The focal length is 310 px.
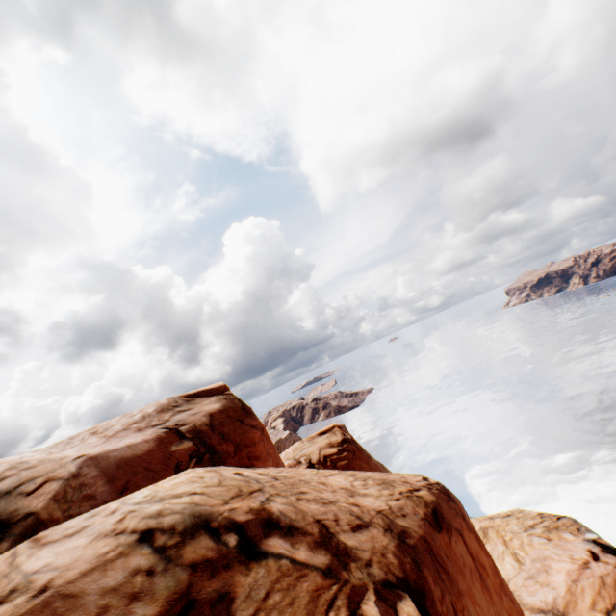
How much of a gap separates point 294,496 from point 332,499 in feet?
3.35

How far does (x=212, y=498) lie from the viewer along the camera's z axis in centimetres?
620

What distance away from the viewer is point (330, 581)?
4.85 meters

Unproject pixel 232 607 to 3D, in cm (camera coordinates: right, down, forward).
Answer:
(-99, 394, 405)

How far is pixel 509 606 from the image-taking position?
330 inches

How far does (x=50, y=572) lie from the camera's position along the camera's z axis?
13.3ft

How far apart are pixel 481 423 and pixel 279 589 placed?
71.4 meters

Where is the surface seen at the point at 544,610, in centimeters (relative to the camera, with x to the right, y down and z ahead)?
(874, 1119, 1139)

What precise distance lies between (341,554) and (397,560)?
118cm

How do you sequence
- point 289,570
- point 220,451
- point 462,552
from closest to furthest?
point 289,570
point 462,552
point 220,451

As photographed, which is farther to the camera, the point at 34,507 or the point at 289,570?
the point at 34,507

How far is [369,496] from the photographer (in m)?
8.40

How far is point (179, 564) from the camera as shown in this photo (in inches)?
175

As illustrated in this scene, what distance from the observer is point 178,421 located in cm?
1302

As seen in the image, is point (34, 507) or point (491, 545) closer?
point (34, 507)

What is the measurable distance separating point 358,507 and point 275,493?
77.9 inches

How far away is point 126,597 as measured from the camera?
3877mm

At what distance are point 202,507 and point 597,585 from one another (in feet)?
49.1

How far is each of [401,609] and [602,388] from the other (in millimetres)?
72946

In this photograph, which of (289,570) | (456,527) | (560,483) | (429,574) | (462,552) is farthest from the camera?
(560,483)

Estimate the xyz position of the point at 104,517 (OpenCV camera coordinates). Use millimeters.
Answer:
(-3511, 3611, 5312)

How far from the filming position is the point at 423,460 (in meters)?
59.1

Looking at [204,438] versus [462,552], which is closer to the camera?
[462,552]
